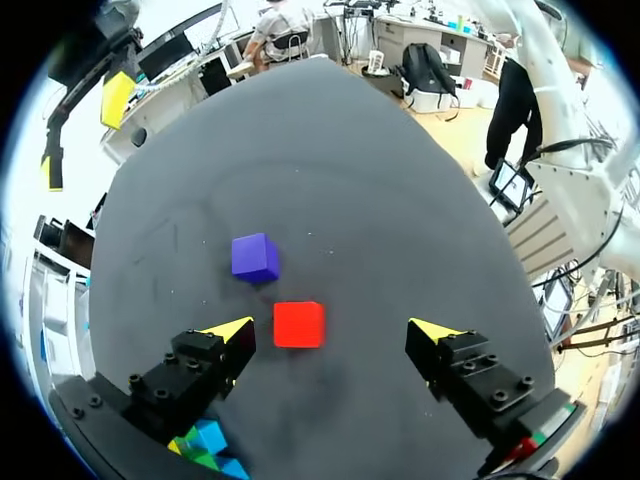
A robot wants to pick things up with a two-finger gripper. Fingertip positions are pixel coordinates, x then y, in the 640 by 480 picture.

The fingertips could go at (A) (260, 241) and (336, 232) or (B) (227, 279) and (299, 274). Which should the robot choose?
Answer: B

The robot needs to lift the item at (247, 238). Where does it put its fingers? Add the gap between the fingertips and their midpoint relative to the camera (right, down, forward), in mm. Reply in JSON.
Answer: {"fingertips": [[241, 303], [284, 227]], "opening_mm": 77, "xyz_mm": [-58, 17, 175]}

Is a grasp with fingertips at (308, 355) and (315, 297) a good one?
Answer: Yes

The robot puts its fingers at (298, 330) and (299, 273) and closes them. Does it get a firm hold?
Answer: No

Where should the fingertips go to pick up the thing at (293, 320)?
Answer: [[272, 325], [339, 325]]

